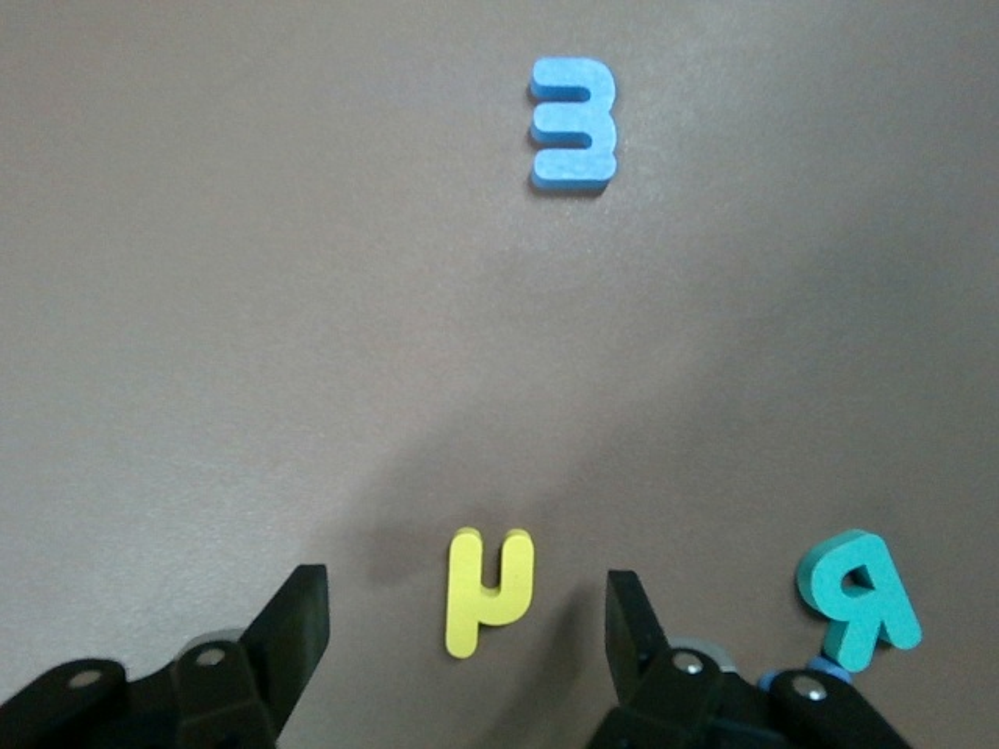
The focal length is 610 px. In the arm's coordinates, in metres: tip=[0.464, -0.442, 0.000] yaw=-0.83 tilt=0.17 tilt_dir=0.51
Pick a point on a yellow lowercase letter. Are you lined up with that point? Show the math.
Yellow lowercase letter: at (486, 590)
Spot straight below the gripper: (466, 609)
Gap right in the picture ~ 0.005 m
Gap up in the picture ~ 0.004 m
Picture right, in the arm's axes = (cos(yaw), sin(yaw)) = (cos(-0.83), sin(-0.83)) = (0.675, -0.738)
Picture up, in the arm's axes = (-sin(yaw), cos(yaw)) = (0.738, 0.675)
Move = gap right * picture right + gap up * picture up = 0.005 * (0.675, -0.738) + 0.004 * (0.738, 0.675) = (0.006, -0.001) m
Target = tip + move = (0.464, -0.442) + (0.006, -0.001) = (0.470, -0.443) m
Distance to move = sqrt(0.006**2 + (-0.001)**2) = 0.006 m
Lined up (within 0.02 m)? 0.006 < 0.02, so yes
